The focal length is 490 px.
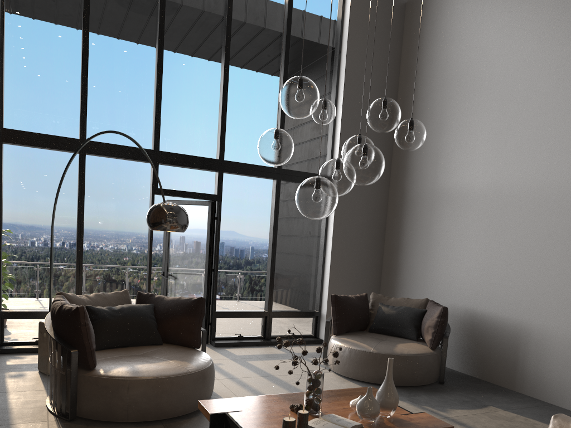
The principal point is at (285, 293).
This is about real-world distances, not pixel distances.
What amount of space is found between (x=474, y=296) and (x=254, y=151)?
351 centimetres

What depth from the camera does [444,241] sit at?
6483mm

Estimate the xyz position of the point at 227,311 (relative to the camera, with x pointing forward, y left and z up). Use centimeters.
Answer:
(687, 81, -25)

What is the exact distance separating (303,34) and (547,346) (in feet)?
17.1

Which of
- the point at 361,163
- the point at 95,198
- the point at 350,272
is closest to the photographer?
the point at 361,163

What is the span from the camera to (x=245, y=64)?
6.60 metres

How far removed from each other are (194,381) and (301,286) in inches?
143

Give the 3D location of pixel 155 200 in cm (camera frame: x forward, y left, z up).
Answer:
(2250, 600, 427)

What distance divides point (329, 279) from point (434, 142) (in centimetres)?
239

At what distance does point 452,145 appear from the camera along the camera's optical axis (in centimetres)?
639

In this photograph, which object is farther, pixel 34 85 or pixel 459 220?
pixel 459 220

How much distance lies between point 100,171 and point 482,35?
16.3 ft

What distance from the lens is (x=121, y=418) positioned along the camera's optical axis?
3.71 m

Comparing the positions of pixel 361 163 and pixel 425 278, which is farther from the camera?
pixel 425 278

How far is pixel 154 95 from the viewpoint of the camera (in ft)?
20.1

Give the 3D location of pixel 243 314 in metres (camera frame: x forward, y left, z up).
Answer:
(6.91, 0.60, -0.29)

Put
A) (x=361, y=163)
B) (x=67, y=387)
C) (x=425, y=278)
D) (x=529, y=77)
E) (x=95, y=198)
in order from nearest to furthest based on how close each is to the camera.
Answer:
(x=361, y=163), (x=67, y=387), (x=529, y=77), (x=95, y=198), (x=425, y=278)

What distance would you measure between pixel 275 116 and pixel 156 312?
3593mm

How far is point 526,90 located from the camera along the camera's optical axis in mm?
5411

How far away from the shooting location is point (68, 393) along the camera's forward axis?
12.4 ft

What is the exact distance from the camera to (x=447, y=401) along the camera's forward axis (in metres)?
4.91

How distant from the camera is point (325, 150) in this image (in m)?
7.29

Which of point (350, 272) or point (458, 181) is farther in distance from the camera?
point (350, 272)
